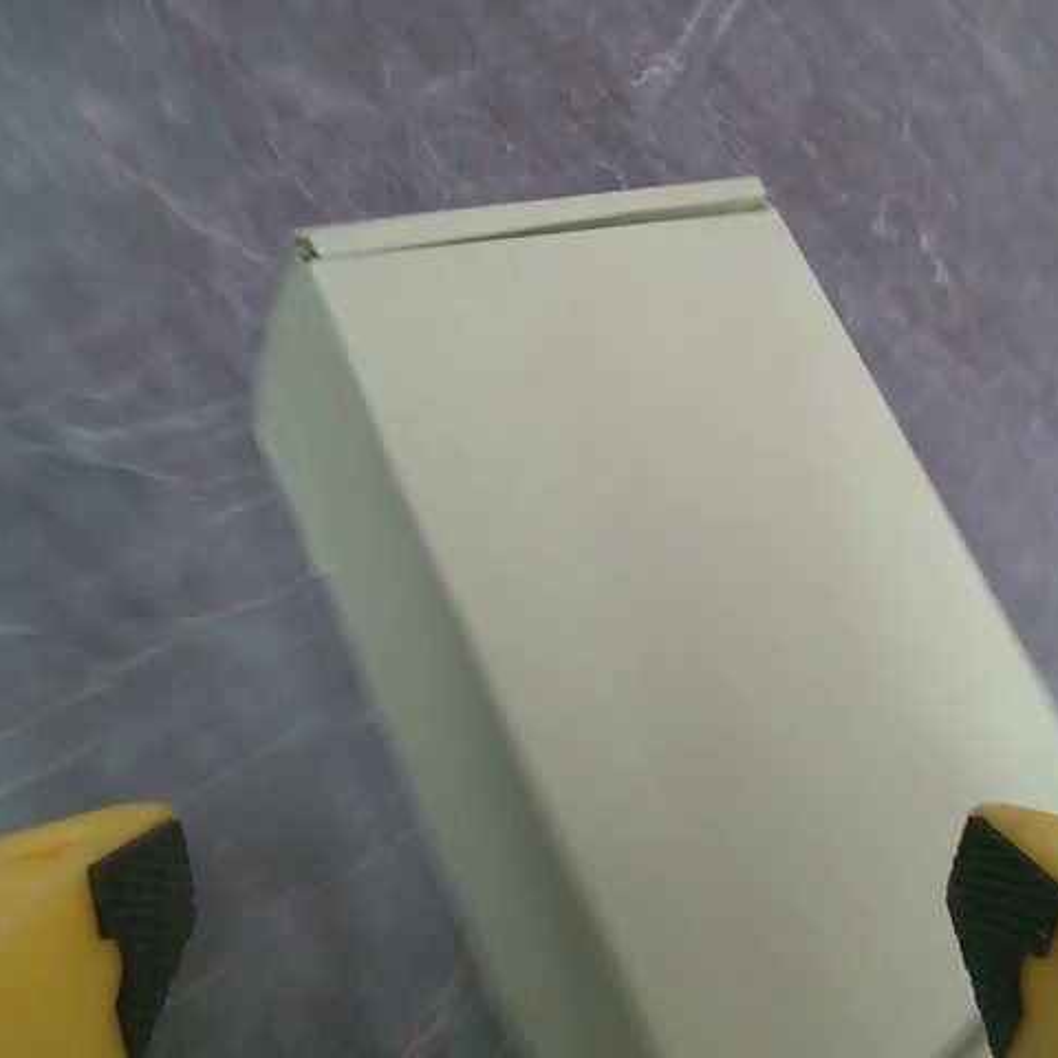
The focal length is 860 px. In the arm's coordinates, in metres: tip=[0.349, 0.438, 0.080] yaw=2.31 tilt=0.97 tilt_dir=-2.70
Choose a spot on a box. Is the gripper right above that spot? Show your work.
Box: at (704, 684)
Where the gripper would land: (480, 867)
Gap right in the image ~ 0.027 m
Gap up in the image ~ 0.025 m
Image right, in the arm's axes = (cos(yaw), sin(yaw)) = (cos(2.31), sin(2.31)) = (-0.674, 0.739)
Image up, in the arm's axes = (-sin(yaw), cos(yaw)) = (-0.739, -0.674)
Move = gap right * image right + gap up * image up = 0.027 * (-0.674, 0.739) + 0.025 * (-0.739, -0.674) = (-0.037, 0.003) m
Goal = tip + move = (0.349, 0.438) + (-0.037, 0.003) = (0.312, 0.441) m
Distance to move = sqrt((-0.037)**2 + 0.003**2) = 0.037 m
Lined up (within 0.02 m)? 0.037 >= 0.02, so no
